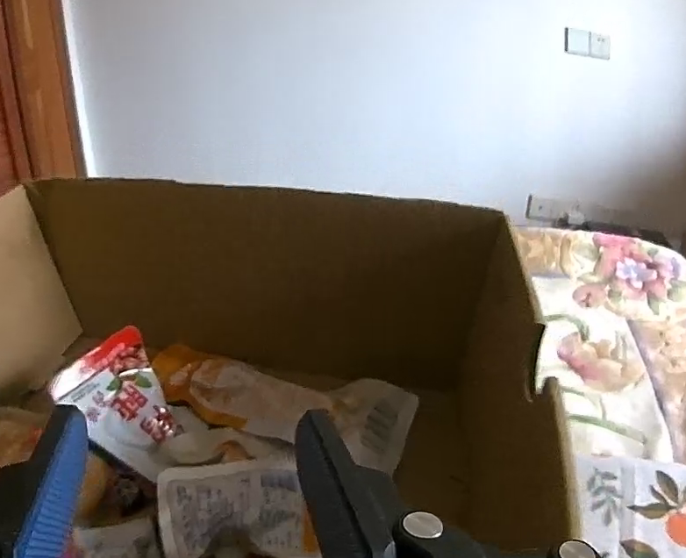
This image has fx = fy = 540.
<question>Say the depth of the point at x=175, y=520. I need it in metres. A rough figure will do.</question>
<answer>0.21</answer>
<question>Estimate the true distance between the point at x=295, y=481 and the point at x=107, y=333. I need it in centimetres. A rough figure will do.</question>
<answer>20</answer>
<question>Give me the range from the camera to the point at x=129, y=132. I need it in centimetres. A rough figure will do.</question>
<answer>203</answer>
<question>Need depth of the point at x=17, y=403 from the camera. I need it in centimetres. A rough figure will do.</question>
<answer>29</answer>
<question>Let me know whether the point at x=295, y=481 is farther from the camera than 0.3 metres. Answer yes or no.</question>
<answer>No.</answer>
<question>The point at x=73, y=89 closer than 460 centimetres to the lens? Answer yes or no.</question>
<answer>Yes.</answer>
